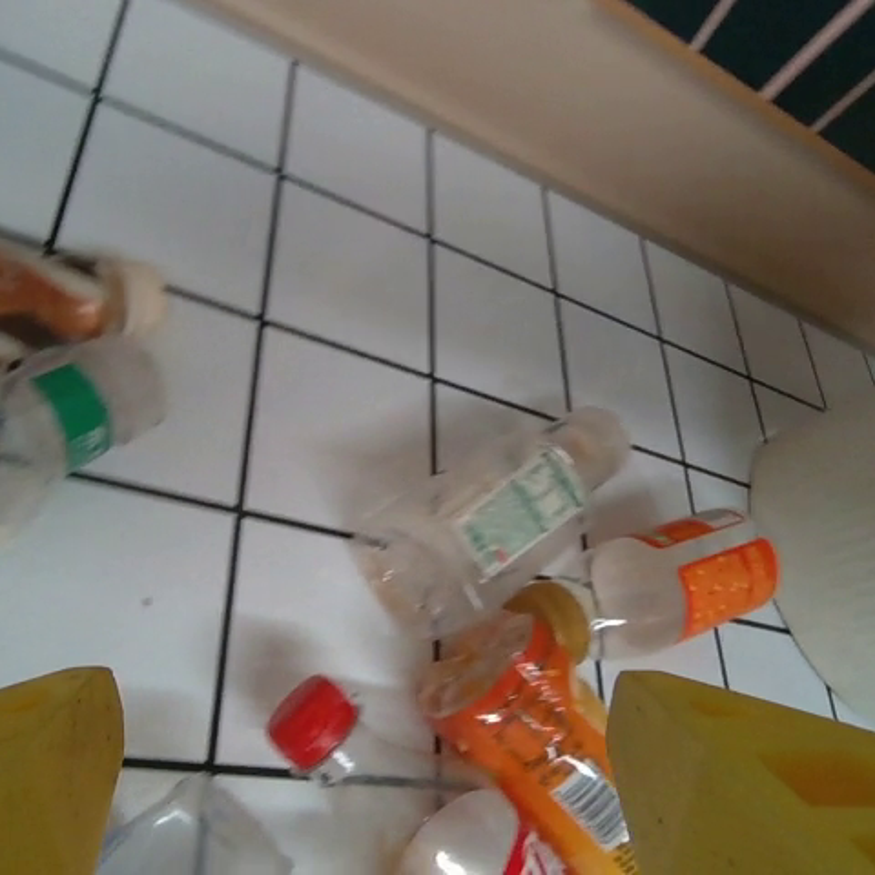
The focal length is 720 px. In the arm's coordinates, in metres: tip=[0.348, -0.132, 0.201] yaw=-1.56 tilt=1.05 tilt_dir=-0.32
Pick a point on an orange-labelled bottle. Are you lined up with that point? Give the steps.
Orange-labelled bottle: pixel (496, 697)
Spot straight below the gripper: (76, 779)
Offset right in the picture ≈ 0.133 m
Offset up in the picture ≈ 0.030 m
Picture right, in the arm's axes = (cos(yaw), sin(yaw)) = (cos(-1.56), sin(-1.56)) = (0.011, -1.000)
Picture up, in the arm's axes = (-sin(yaw), cos(yaw)) = (1.000, 0.011)
Move = offset right × picture right + offset up × picture up = 0.133 × (0.011, -1.000) + 0.030 × (1.000, 0.011) = (0.031, -0.133) m
Target = tip + move = (0.348, -0.132) + (0.031, -0.133) = (0.379, -0.265) m
Distance to move = √(0.031² + (-0.133)²) = 0.137 m
Lined up (within 0.02 m)? 0.137 ≥ 0.02, so no
